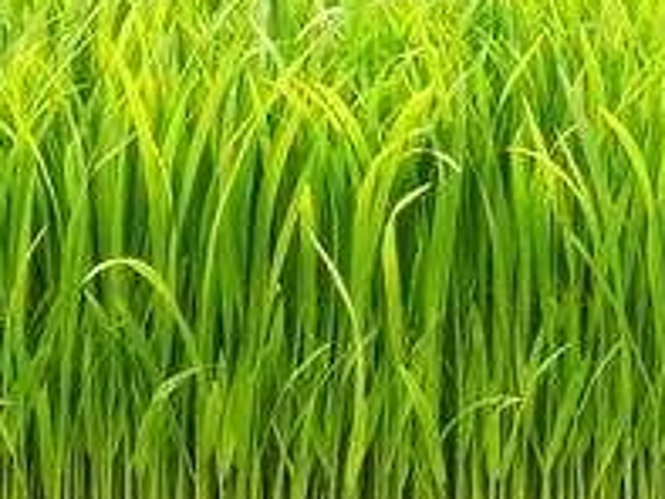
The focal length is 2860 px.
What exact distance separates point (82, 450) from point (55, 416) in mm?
42

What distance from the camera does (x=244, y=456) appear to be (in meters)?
2.66

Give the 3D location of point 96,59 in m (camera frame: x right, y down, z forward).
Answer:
(-0.23, -0.19, 2.80)

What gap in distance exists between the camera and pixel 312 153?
2.62 m

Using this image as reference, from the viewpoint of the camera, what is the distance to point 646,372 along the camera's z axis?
8.64ft

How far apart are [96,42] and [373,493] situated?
52 centimetres

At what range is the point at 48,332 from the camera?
264 centimetres

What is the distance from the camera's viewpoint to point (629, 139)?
8.40 feet

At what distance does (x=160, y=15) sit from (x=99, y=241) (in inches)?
10.6

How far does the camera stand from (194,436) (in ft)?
8.93

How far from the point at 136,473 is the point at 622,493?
46 centimetres

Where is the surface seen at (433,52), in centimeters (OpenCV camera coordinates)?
(10, -19, 270)

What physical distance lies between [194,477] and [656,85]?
0.57m

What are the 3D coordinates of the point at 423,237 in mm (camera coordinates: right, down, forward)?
(84, -11, 2640)

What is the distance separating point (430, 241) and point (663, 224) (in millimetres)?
217

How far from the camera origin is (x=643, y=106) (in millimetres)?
2631

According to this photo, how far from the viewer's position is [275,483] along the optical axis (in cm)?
270

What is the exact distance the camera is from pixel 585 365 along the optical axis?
8.65ft
